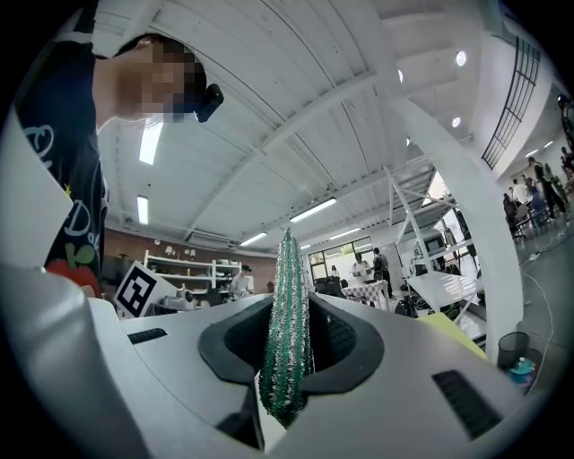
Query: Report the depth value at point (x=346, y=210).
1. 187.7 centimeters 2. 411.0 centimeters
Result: 2
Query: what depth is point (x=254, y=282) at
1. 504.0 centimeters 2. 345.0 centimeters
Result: 1
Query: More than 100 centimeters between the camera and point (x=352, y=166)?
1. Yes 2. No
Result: 1
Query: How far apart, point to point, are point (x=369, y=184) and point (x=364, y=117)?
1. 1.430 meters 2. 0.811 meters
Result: 1
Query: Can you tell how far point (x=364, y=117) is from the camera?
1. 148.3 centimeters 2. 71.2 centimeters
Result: 1
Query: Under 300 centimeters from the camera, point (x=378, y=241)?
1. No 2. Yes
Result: 1
